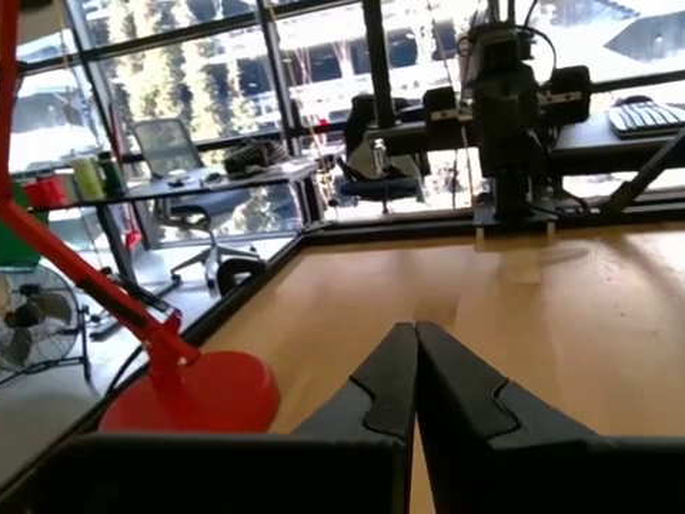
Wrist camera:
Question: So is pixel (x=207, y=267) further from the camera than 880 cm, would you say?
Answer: No.

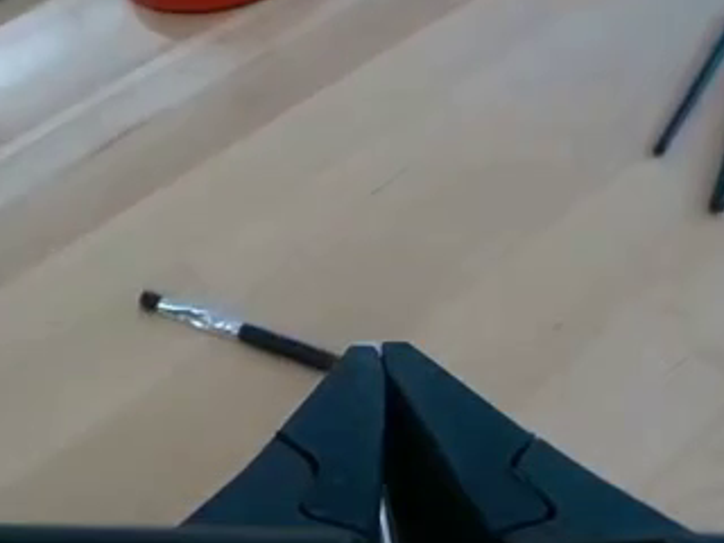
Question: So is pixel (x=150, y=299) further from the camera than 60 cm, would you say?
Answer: No.

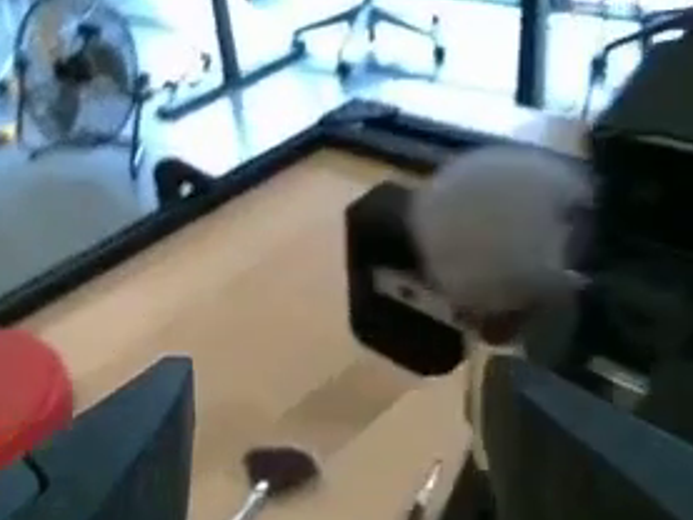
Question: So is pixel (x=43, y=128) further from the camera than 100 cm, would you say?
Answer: Yes.

